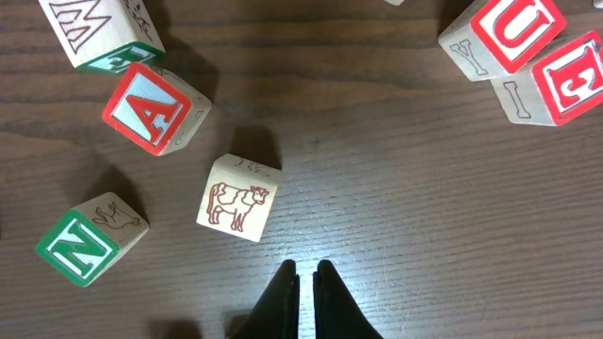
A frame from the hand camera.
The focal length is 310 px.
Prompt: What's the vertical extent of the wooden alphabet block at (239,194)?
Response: The wooden alphabet block at (239,194) rises 0.031 m from the work surface.

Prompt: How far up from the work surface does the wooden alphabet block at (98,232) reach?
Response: The wooden alphabet block at (98,232) rises 0.030 m from the work surface.

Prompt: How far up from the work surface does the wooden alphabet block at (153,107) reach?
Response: The wooden alphabet block at (153,107) stands 0.031 m high.

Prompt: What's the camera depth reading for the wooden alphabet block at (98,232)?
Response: Judging by eye, the wooden alphabet block at (98,232) is 0.138 m from the camera.

